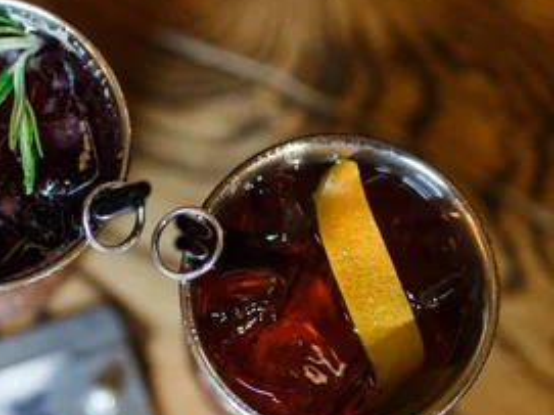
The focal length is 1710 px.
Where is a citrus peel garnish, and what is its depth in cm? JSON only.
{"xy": [366, 277], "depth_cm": 46.3}
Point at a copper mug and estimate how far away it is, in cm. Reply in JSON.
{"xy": [213, 250], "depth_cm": 45.8}
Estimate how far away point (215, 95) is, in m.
0.552
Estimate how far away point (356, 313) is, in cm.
46.4
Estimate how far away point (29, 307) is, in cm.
54.3
